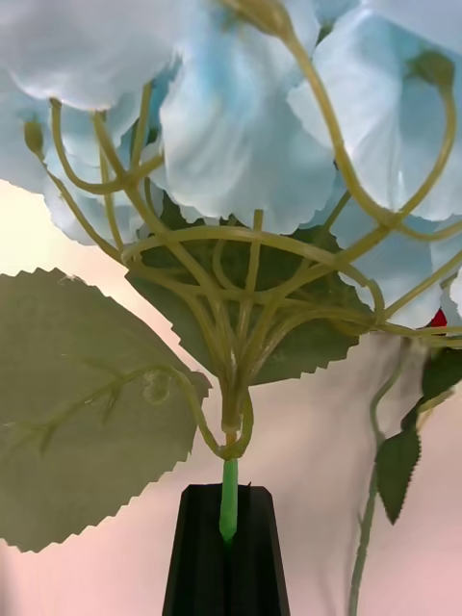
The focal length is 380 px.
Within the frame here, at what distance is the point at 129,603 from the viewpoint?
0.245 metres

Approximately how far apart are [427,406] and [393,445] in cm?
4.2

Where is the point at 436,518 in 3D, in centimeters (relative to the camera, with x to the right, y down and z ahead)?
(16.1, 16.4, 29.0)

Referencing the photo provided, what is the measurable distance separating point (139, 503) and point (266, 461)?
0.293 feet

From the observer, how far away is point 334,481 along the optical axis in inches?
10.76

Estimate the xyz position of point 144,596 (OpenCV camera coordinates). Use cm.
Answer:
(-5.6, 19.1, 24.7)

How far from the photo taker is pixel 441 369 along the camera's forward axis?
240 mm

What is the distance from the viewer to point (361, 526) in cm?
27.8

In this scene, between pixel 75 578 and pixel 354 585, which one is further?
pixel 354 585

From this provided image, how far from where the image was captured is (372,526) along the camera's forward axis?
27.9cm

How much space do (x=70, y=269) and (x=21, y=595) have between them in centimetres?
20.5

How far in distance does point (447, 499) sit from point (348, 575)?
9.6 cm

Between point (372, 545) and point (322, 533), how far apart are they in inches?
1.64

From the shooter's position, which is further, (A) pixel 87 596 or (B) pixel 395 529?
(B) pixel 395 529

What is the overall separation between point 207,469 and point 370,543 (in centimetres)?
13.9

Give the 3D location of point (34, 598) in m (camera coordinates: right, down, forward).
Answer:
(-0.122, 0.182, 0.234)

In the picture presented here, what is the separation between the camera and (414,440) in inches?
8.70

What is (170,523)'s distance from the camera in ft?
0.820

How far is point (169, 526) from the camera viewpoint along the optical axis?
25.0cm

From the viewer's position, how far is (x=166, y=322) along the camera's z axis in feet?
0.820

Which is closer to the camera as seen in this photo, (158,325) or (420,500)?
(158,325)
